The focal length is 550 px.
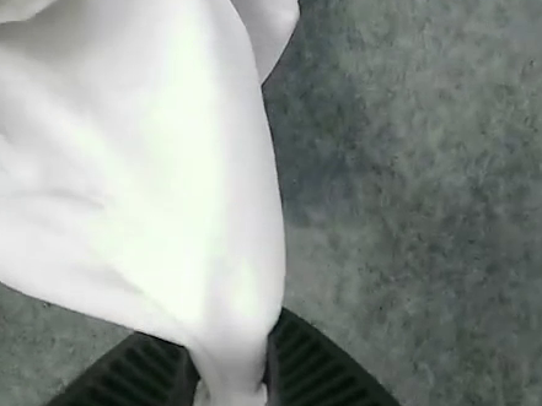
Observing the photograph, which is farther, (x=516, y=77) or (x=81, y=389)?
(x=516, y=77)

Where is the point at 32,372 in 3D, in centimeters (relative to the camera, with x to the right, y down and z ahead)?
(-11.0, 7.8, 25.5)

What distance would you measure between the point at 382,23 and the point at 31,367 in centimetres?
22.5

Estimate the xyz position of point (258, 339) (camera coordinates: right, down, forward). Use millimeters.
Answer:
(-3, 29, 116)

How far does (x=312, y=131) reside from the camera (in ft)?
0.841

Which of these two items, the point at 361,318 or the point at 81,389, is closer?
the point at 81,389

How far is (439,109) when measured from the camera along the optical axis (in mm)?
264

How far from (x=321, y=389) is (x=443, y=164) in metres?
0.193

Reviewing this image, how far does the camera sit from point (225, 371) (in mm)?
116

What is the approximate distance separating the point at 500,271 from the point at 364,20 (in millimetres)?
144

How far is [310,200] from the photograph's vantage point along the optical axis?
261 millimetres

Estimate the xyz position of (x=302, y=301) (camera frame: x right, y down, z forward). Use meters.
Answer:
(0.016, 0.048, 0.269)

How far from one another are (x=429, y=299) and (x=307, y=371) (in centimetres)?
19.1

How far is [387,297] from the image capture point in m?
0.276

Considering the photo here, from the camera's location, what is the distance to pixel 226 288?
0.379ft

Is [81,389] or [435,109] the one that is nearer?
[81,389]

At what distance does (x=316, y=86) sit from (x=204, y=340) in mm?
166

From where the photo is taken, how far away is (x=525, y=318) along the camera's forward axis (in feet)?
0.952

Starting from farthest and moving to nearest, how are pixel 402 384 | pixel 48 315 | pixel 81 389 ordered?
pixel 402 384 > pixel 48 315 > pixel 81 389

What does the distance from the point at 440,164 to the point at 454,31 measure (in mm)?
62

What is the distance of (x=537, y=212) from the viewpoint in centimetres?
28.2

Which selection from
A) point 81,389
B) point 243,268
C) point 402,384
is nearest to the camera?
point 81,389

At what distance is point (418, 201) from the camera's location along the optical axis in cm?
27.0
